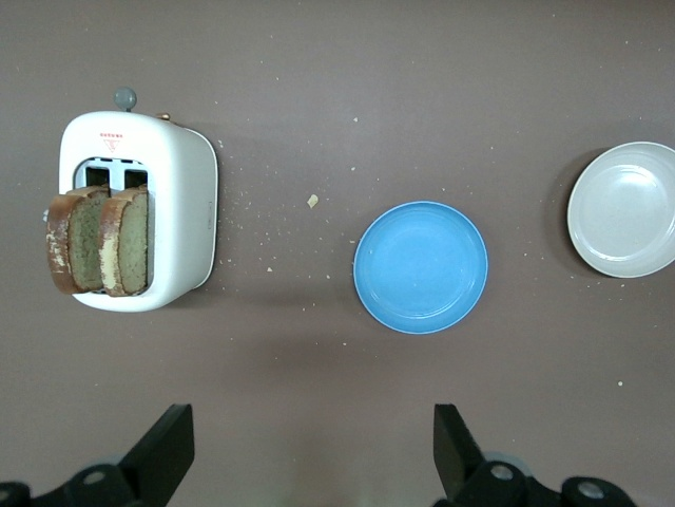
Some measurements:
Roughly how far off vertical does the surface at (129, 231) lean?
around 6°
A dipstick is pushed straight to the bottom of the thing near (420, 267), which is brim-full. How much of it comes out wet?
around 15 mm
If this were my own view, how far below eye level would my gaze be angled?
around 81°
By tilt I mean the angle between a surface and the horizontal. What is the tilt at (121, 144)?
around 4°
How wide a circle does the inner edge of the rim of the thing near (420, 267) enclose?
around 186 mm
